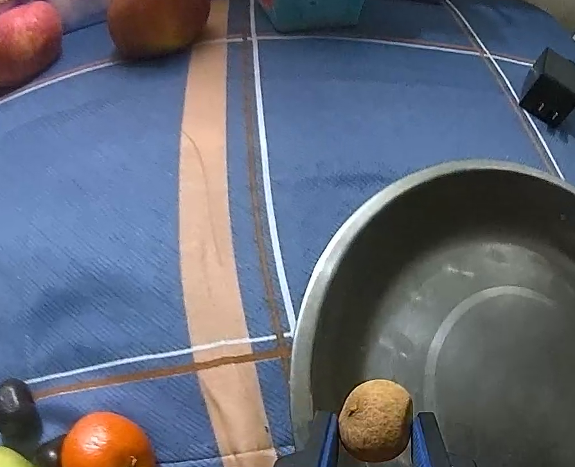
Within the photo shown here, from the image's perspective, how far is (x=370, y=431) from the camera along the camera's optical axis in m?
0.099

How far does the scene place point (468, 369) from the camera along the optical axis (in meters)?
0.163

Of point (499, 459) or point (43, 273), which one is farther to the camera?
point (43, 273)

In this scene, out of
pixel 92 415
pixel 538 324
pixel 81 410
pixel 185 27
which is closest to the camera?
pixel 92 415

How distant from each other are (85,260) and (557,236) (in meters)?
0.258

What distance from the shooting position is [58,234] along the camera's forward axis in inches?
7.50

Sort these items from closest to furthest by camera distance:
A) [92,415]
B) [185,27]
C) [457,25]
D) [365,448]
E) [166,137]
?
[365,448] → [92,415] → [166,137] → [185,27] → [457,25]

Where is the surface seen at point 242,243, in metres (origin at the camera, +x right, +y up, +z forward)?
(-0.021, -0.004, 0.188)

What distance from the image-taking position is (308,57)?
10.45 inches

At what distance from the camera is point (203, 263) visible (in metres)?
0.182

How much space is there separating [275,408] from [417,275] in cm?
9.1

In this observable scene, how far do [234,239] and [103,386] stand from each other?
9.1 cm

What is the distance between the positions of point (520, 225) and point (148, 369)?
0.204m

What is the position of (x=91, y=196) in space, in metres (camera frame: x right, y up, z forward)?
(-0.109, 0.025, 0.201)

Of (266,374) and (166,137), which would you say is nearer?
(266,374)

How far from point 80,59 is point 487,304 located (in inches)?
13.53

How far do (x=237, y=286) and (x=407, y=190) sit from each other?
87 mm

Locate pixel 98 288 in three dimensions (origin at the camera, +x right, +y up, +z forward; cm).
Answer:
(-9.2, -2.1, 17.5)

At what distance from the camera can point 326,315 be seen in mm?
144

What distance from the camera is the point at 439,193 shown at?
0.588 ft

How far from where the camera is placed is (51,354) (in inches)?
6.36

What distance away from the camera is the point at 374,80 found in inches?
10.10

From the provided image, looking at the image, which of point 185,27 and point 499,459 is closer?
point 499,459
